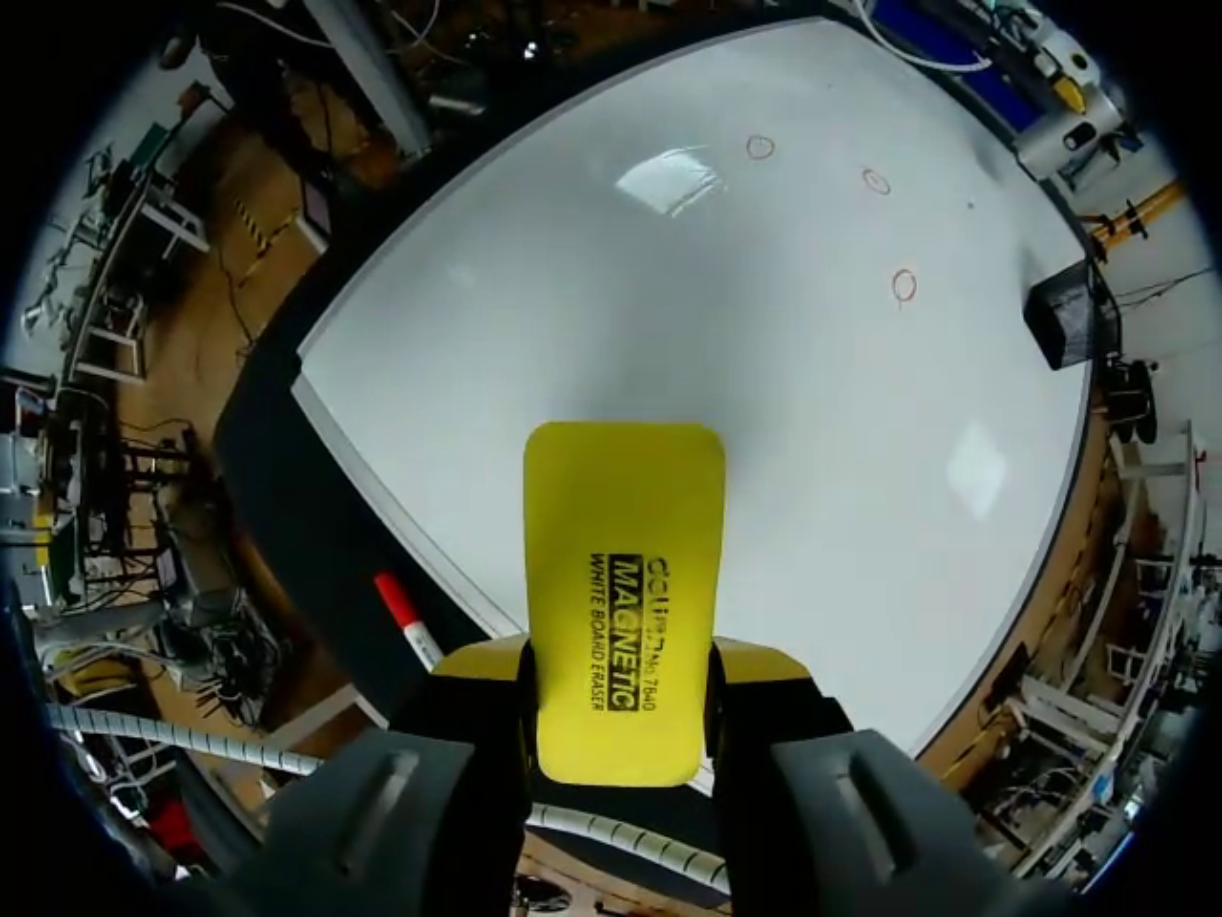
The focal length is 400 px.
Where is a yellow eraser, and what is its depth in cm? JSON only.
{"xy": [625, 497], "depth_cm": 9.6}
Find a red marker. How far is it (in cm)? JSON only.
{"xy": [392, 593], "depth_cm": 21.5}
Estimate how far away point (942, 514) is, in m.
0.21
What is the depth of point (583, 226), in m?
0.23
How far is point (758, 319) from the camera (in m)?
0.22
